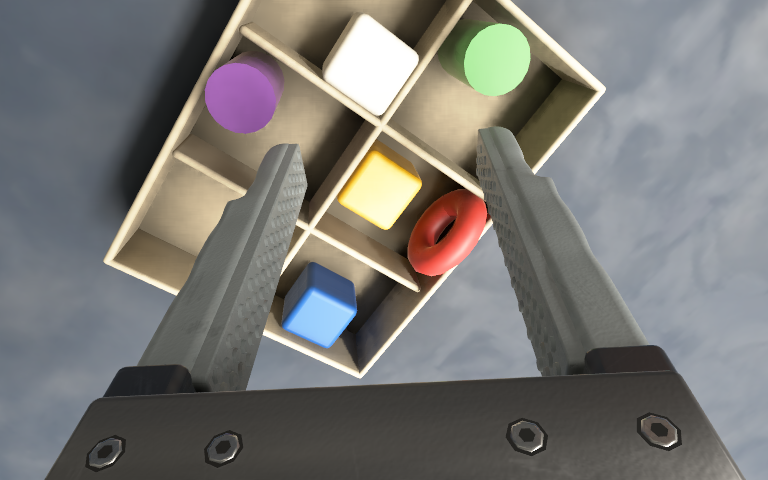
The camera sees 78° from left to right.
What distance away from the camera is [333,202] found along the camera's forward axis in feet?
0.693

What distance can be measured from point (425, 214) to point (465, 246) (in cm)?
3.5

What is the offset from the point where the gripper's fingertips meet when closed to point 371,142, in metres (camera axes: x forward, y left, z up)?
(0.010, 0.007, 0.007)

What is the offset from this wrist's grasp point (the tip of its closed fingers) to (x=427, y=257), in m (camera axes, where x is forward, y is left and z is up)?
(0.023, -0.016, -0.036)

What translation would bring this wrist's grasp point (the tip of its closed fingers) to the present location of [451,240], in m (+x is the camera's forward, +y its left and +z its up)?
(0.017, -0.024, -0.029)

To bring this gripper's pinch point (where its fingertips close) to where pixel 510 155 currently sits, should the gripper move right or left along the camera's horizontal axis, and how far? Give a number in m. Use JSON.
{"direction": "right", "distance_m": 0.036}

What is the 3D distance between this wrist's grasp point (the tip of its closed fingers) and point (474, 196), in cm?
4.4

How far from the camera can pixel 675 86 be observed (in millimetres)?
207

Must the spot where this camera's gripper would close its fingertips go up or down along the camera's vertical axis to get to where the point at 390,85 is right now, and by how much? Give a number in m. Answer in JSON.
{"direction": "up", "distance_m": 0.025}

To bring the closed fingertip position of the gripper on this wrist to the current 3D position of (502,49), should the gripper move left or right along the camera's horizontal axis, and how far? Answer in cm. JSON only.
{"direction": "right", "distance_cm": 3.6}

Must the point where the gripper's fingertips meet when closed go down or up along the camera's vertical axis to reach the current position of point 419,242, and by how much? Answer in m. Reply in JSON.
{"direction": "down", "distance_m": 0.030}

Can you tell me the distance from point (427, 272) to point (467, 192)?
0.122 feet

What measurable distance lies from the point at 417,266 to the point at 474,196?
3.7 centimetres

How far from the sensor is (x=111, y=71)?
0.179m

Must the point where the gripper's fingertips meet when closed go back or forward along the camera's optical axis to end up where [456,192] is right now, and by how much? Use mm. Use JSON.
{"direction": "forward", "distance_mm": 34}

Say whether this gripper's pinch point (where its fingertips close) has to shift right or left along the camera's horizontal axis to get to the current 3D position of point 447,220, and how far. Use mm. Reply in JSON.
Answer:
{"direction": "right", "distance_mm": 26}

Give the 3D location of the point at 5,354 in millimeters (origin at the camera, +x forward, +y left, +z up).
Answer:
(230, 185, -56)

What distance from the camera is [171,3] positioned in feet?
0.562

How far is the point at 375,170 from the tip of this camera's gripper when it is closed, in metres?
0.015

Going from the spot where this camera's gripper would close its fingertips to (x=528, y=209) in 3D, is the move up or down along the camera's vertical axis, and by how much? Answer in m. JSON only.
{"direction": "down", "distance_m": 0.021}
